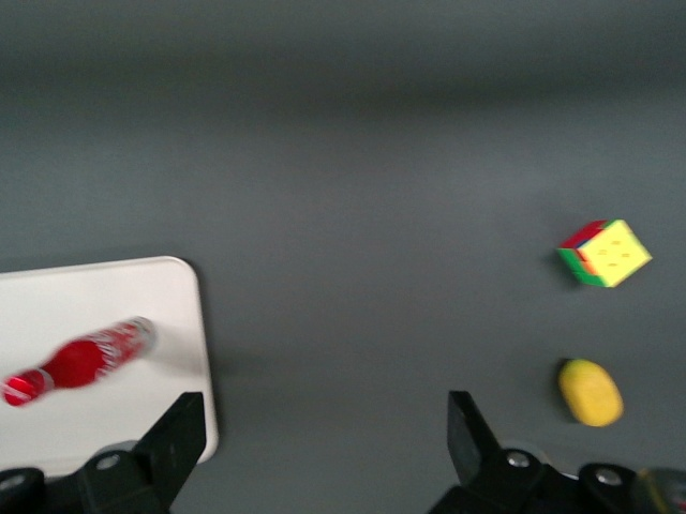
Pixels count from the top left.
<question>Give me the range from the camera to the spot at column 525, row 17. Answer in cm.</question>
<answer>About 50.3 centimetres.</answer>
<question>What is the direct line distance between the spot at column 282, row 202 and the spot at column 250, row 218? Answer in cm.</question>
<answer>About 4.5 centimetres.</answer>
<question>Looking at this photo, what's the depth of the spot at column 394, row 321? Answer in cm.</question>
<answer>About 52.0 centimetres.</answer>
